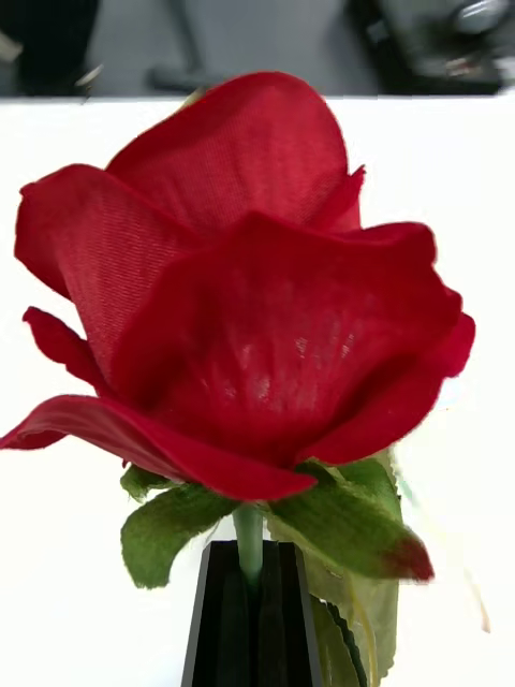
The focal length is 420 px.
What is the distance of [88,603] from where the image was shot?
0.795ft

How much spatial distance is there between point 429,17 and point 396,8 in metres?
0.218

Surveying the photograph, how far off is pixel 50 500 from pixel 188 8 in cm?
181.8

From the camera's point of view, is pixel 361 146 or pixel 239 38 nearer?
pixel 361 146

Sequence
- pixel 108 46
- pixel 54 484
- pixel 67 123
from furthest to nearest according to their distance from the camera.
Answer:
1. pixel 108 46
2. pixel 67 123
3. pixel 54 484

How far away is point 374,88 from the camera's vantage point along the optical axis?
6.029ft

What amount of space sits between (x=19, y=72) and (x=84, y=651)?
1382 mm

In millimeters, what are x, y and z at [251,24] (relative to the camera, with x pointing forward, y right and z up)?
(1625, -13, 1250)

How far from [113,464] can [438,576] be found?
10.97 inches

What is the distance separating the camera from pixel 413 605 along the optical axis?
1.075ft

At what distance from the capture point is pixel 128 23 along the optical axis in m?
1.365

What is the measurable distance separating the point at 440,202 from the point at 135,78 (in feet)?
3.954

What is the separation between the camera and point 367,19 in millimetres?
1826

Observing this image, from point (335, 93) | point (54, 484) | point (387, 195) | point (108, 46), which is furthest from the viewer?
point (335, 93)

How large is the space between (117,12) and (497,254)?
149.1 centimetres

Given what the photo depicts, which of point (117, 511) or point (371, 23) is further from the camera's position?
point (371, 23)

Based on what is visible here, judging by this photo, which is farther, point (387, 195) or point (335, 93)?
point (335, 93)

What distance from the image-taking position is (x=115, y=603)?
0.813 ft

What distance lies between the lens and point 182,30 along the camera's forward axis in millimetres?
1459

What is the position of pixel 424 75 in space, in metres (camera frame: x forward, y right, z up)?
(1.712, 0.696, 1.104)

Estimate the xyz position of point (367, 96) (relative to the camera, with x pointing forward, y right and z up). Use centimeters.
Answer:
(180.0, 48.5, 107.1)

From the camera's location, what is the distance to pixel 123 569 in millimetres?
255

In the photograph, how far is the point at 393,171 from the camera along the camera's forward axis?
0.481 meters
